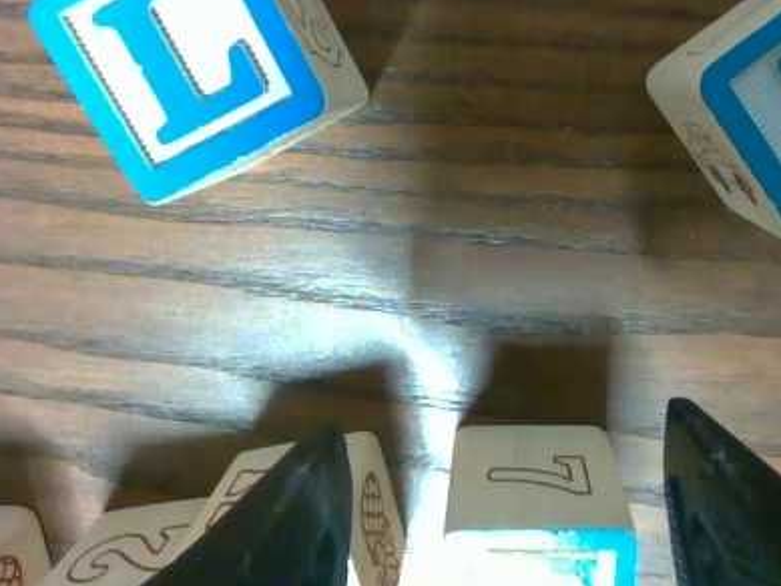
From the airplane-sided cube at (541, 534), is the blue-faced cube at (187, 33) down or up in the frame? up
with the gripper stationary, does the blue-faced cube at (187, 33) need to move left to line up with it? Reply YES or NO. NO
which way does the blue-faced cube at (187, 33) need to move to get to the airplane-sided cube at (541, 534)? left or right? right
